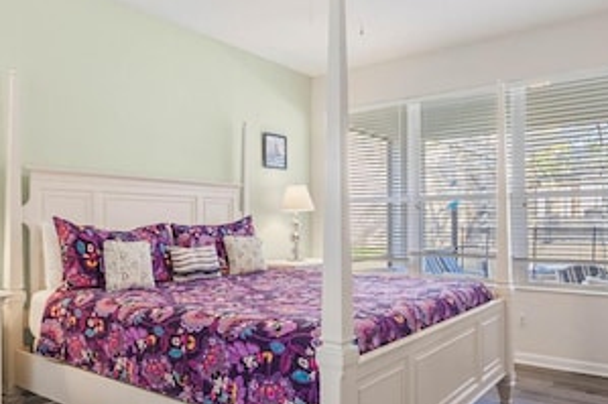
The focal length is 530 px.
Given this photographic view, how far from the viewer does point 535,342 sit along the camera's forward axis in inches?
167

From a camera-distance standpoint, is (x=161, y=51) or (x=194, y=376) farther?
(x=161, y=51)

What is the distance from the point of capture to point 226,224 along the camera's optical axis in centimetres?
406

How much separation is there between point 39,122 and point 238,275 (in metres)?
1.61

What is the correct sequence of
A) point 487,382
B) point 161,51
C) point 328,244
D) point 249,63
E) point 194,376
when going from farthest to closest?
point 249,63, point 161,51, point 487,382, point 194,376, point 328,244

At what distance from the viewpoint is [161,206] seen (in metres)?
3.82

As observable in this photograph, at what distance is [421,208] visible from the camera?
497 cm

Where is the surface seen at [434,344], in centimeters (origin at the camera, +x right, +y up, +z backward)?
(58, -64, -237)

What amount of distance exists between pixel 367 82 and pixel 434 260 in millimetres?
1835

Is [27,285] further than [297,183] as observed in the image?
No

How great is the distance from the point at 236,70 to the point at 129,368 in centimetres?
305

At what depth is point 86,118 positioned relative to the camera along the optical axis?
347cm

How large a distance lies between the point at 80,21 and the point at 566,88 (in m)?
3.59

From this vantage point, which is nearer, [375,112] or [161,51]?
[161,51]

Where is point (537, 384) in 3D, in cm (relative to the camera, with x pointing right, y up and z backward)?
(162, -128, -371)

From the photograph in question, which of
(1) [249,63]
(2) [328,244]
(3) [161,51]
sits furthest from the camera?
(1) [249,63]

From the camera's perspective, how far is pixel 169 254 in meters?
3.33

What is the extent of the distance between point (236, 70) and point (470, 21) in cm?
195

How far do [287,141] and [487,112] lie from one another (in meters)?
1.85

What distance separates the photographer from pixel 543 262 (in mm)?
4279

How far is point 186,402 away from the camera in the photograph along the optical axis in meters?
2.08

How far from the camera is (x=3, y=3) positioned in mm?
3042

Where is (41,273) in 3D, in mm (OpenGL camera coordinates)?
(-1588, -433, -3075)
